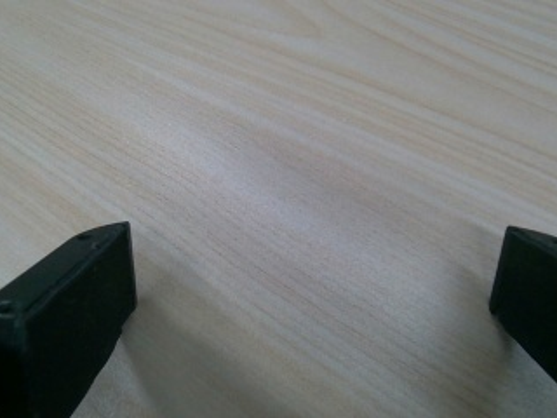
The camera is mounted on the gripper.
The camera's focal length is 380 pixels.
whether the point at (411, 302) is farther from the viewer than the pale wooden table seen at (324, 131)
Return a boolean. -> false
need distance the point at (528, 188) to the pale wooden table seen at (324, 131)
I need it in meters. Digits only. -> 0.064
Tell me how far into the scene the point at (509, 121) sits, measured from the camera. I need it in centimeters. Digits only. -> 12.7
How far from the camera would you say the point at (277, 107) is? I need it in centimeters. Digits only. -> 12.9
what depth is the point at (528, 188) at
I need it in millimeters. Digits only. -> 115
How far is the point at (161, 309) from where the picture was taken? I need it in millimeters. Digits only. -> 98
